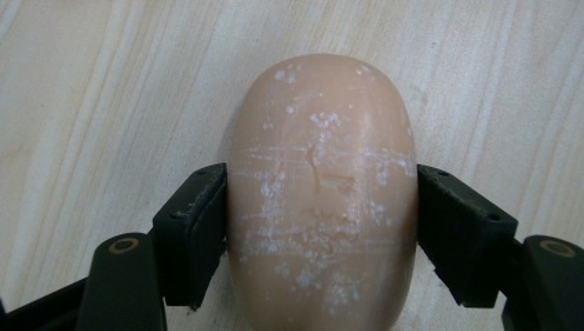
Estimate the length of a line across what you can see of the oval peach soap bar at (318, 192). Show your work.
Physical size ≈ 5.1 cm
Endpoints: (229, 192), (416, 192)
Size in pixels = 416 - 229 = 187 px
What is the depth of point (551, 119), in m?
0.11
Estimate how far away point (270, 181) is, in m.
0.07
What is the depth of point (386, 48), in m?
0.11
